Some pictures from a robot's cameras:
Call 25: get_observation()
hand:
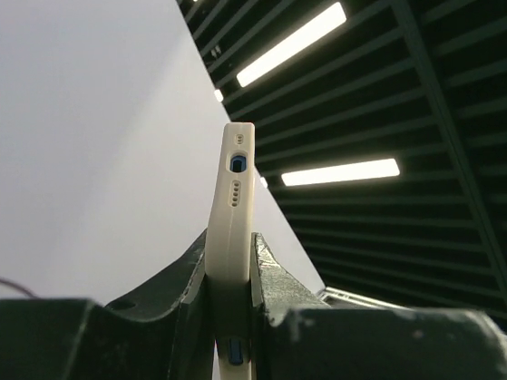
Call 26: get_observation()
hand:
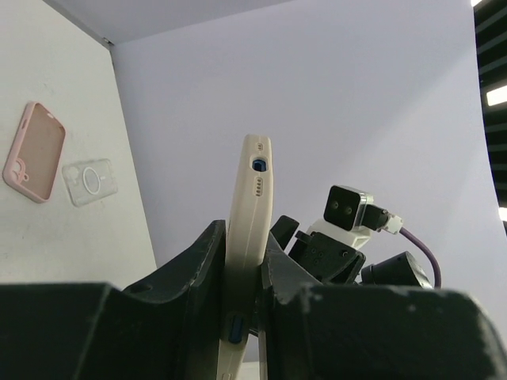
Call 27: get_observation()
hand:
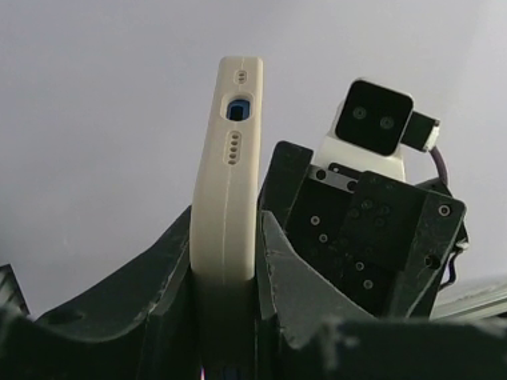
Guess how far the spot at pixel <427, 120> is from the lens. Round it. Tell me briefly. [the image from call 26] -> Approximately 3 ft.
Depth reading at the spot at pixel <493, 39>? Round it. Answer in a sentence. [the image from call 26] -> That's 7 ft.
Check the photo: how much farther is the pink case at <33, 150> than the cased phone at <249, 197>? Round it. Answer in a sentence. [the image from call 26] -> The gap is 1 ft.
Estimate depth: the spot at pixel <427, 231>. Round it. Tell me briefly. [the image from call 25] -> Close to 8 ft.
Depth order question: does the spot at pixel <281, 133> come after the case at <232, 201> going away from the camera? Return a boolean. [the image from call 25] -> true
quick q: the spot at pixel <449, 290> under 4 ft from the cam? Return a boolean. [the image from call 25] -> false
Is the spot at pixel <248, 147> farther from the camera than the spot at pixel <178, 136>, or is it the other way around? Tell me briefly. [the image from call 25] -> Probably the spot at pixel <178, 136>.
